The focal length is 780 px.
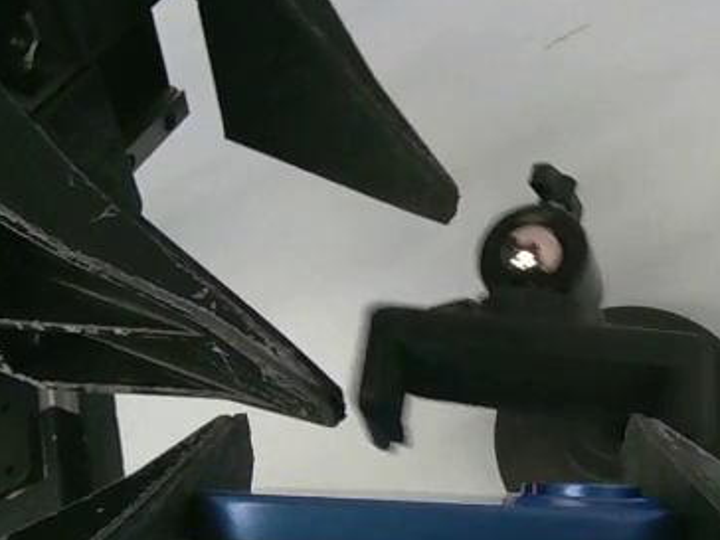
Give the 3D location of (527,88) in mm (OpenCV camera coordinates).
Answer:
(91, -98, 420)

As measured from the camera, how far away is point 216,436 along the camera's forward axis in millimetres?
129

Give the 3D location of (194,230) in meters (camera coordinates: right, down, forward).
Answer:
(-0.098, -0.023, 0.484)

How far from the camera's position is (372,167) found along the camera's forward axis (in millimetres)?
223

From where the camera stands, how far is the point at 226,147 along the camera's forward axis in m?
0.50

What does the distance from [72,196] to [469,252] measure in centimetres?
26.3

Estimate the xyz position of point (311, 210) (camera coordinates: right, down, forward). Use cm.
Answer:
(-2.6, -3.3, 45.0)

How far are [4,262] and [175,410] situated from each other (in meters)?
0.27

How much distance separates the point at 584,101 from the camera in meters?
0.40

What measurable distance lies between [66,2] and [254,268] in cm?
27.7

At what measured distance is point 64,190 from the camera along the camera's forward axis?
5.95 inches

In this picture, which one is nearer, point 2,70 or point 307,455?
point 2,70

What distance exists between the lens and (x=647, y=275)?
0.34 meters

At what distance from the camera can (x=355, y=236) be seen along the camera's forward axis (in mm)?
428

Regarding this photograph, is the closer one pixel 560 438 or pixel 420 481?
pixel 560 438

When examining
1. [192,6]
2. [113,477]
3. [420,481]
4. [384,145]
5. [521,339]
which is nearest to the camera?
[521,339]

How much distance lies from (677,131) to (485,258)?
23.4 centimetres

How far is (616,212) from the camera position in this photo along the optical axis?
366 millimetres

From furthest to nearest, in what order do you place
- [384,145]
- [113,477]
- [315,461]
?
[113,477]
[315,461]
[384,145]

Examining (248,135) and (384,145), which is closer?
(384,145)

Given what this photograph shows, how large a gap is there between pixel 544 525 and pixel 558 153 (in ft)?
1.05

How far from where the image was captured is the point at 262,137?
0.24 m

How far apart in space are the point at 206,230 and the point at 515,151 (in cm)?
19.1
